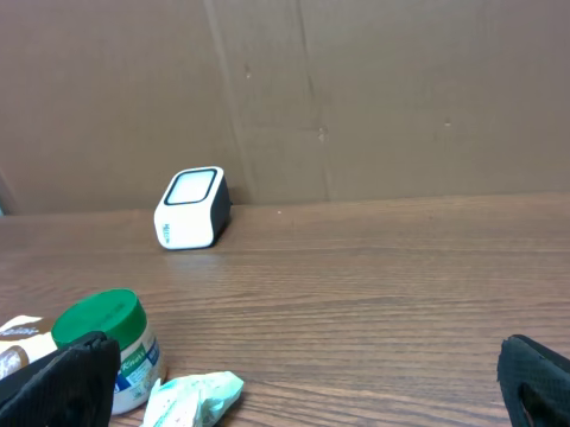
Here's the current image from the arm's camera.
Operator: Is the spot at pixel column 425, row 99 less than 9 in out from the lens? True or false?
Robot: False.
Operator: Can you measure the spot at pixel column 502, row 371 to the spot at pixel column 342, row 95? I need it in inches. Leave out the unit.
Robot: 21.2
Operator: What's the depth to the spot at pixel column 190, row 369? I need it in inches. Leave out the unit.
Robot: 14.3
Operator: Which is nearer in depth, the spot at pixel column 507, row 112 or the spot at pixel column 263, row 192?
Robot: spot at pixel column 507, row 112
